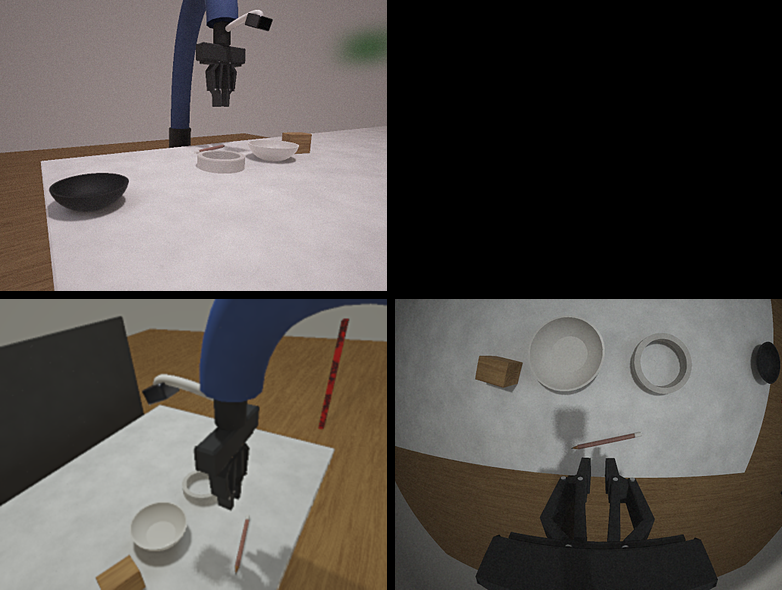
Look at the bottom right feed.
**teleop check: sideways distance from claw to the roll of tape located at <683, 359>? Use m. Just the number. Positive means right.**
+0.136

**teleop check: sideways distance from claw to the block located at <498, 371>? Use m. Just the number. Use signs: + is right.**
-0.147

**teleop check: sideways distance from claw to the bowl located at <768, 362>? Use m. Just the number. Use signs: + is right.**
+0.378

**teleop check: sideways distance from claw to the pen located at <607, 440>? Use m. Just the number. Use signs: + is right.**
+0.016

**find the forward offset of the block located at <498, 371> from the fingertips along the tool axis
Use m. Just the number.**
0.068

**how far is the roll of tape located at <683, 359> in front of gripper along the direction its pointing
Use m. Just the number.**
0.101

